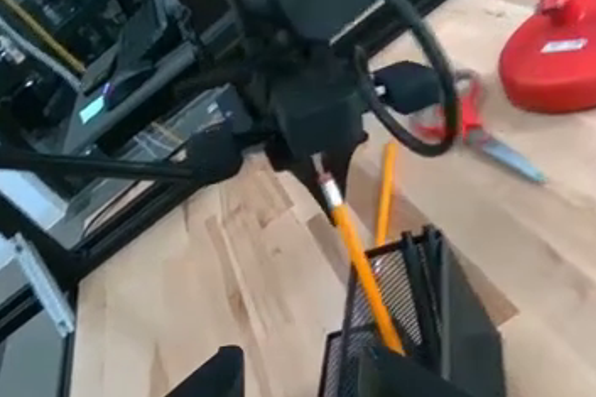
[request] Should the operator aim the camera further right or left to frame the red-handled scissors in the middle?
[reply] right
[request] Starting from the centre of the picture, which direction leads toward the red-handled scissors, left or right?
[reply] right
